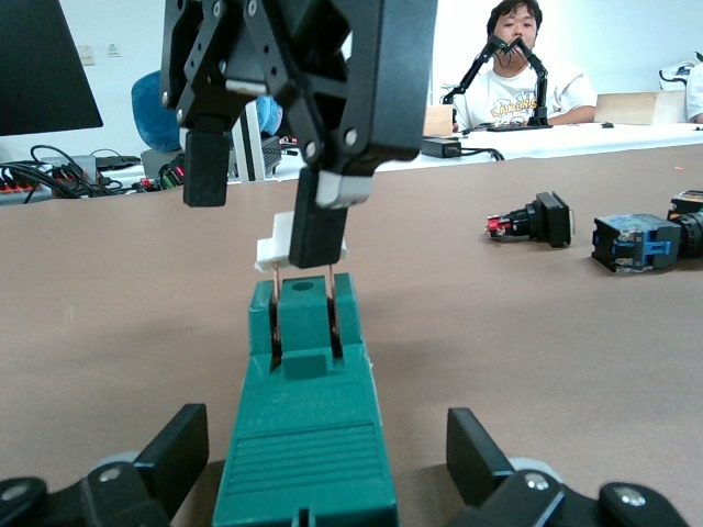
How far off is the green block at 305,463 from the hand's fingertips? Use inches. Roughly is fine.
Approximately 2 inches

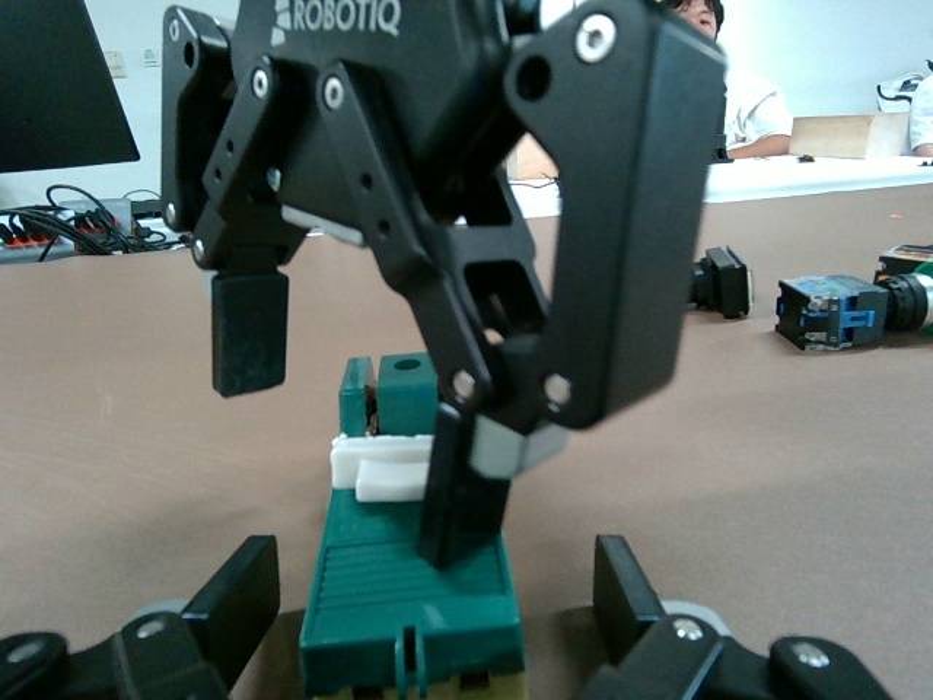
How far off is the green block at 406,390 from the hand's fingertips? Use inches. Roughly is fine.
Approximately 2 inches

